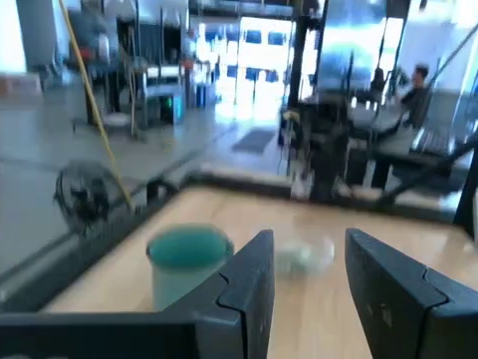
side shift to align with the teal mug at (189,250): left 0.15 meters
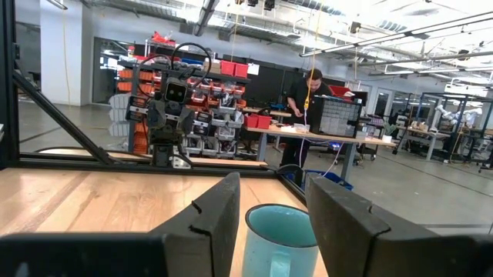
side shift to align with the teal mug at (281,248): right 0.03 meters
